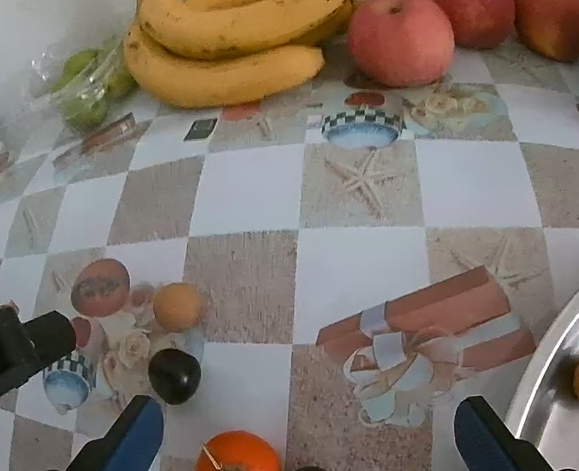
> hey which is further back, the spot at pixel (450, 196) or the spot at pixel (179, 5)
The spot at pixel (179, 5).
> Does the spot at pixel (88, 467) fall at a range of less than 6 in from the camera? Answer yes or no.
Yes.
> Find the depth of the spot at pixel (350, 248).
8 in.
> 4.8 in — is the spot at pixel (385, 36) closer than that to the camera? Answer yes or no.
No.
> Which sits in front relative to the camera, the spot at pixel (336, 193) or the spot at pixel (547, 303)?
The spot at pixel (547, 303).
> How far is the spot at pixel (450, 196) from the spot at pixel (547, 303)?
3 in.
